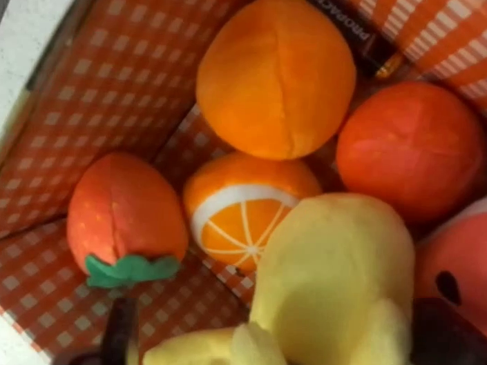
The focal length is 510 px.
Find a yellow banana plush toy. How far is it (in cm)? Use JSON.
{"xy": [327, 326], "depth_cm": 16.0}
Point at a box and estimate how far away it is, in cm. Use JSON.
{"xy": [108, 104], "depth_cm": 18.1}
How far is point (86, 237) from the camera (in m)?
0.197
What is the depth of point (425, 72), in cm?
17.7
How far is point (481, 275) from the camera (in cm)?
14.7
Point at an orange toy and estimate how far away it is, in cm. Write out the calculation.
Position in the image: (278, 70)
Edge pixels: (216, 36), (340, 123)
Size in pixels = √((340 - 216)² + (123 - 36)²) = 151 px
Actual size ≈ 5.2 cm
Depth = focal length × actual size / size in pixels = 510 × 5.2 / 151 = 17.6 cm
